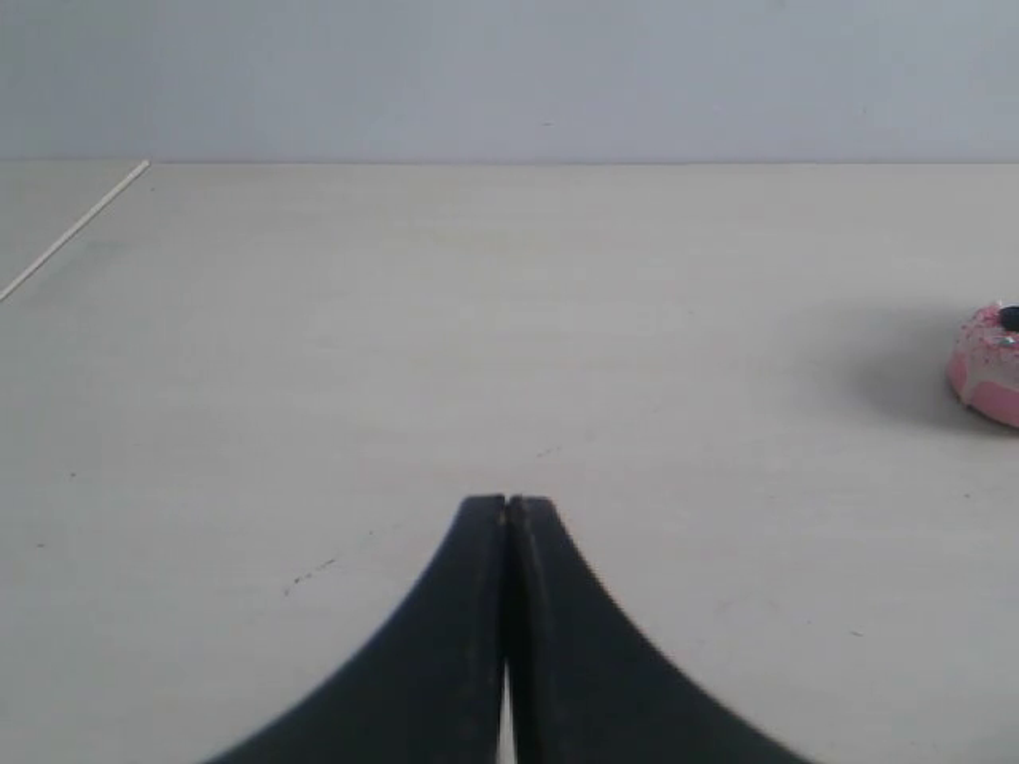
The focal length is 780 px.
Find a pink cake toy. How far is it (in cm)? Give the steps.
Location: (987, 362)
Endpoints: (982, 309), (982, 414)
Apparent size = 414 - 309 = 105 px
Actual size ≈ 5.0 cm
Depth = focal length · actual size / apparent size = 780 · 5.0 / 105 = 37.1 cm
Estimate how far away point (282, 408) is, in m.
0.41
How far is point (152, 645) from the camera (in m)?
0.30
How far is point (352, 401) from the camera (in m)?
0.41
